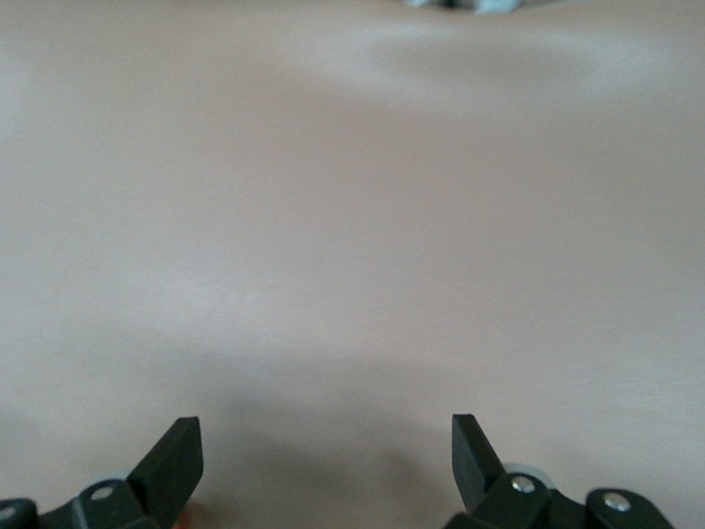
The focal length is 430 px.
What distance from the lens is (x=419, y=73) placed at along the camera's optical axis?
0.938 feet

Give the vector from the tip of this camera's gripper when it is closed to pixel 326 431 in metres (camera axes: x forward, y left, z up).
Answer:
(0.078, 0.006, -0.034)

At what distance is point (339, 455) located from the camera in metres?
0.24

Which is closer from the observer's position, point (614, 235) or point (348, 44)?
point (614, 235)

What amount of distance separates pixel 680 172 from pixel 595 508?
0.21 metres

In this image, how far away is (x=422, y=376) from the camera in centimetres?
23.6

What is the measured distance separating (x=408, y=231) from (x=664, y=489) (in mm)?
178

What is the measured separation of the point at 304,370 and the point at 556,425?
140mm

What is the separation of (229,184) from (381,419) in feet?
0.62

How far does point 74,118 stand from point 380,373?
1.133 feet

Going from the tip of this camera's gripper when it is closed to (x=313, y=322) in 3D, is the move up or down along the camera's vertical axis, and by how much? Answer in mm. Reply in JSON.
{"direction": "up", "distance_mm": 25}

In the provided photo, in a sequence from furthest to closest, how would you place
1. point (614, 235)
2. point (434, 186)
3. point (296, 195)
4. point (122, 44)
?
point (122, 44) > point (296, 195) > point (434, 186) > point (614, 235)

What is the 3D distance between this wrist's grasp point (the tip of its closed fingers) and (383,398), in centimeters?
8.1

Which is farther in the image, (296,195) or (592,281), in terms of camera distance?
(296,195)

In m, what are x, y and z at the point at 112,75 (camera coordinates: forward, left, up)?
(0.369, 0.212, 0.167)

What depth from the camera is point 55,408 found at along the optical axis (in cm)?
29.6

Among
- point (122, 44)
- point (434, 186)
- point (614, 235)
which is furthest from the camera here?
point (122, 44)

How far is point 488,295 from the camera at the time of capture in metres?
0.24

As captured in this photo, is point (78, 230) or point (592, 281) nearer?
point (592, 281)

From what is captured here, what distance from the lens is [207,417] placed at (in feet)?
0.86

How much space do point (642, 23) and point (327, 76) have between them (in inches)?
7.85

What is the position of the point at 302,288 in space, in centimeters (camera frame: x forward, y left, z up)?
(27.0, 3.3, -1.4)

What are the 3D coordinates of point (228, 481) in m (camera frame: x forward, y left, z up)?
(0.249, 0.075, -0.127)

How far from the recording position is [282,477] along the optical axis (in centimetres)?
24.2

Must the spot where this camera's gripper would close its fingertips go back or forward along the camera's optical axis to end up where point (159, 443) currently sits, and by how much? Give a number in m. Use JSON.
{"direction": "back", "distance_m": 0.036}

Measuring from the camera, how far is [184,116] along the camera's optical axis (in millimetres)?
333

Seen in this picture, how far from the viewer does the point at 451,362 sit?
234mm
